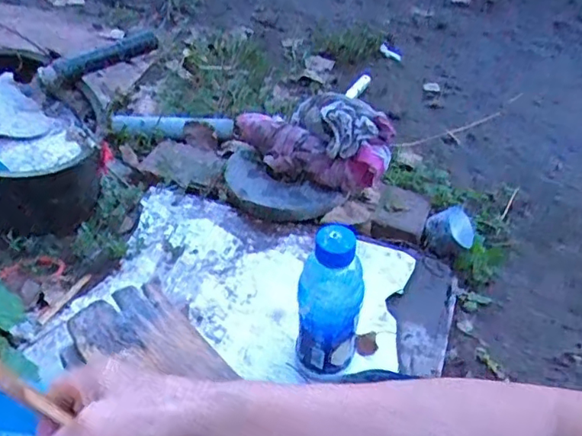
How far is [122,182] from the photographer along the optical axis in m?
0.940

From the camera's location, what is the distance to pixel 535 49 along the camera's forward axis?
1486 mm

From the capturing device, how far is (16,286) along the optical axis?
0.767m

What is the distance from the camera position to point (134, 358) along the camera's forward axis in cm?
61.3

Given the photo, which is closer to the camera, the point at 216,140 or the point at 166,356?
the point at 166,356

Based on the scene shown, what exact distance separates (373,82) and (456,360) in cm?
73.2

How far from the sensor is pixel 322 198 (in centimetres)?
87.6

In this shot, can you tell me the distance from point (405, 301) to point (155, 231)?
0.379 m

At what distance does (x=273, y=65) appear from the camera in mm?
1293

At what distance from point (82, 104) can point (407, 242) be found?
51.8cm

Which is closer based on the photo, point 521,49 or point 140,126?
point 140,126

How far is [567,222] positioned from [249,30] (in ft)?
2.993

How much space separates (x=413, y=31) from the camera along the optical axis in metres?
1.463

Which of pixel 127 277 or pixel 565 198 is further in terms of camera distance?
pixel 565 198

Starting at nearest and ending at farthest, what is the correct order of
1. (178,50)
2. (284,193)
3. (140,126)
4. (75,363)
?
(75,363), (284,193), (140,126), (178,50)

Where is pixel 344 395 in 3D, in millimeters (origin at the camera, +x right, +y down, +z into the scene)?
(29, 98, 313)

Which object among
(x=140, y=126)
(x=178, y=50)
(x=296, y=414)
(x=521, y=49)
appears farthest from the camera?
(x=521, y=49)

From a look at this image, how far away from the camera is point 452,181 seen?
3.313 ft

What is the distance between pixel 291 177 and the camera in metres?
0.903

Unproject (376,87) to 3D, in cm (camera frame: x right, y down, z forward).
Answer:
(19.4, -29.7, 129.4)

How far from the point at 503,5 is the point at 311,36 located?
0.602 meters

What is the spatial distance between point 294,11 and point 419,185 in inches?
31.96

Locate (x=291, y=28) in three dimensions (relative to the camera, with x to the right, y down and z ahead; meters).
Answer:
(0.000, -0.496, 1.490)
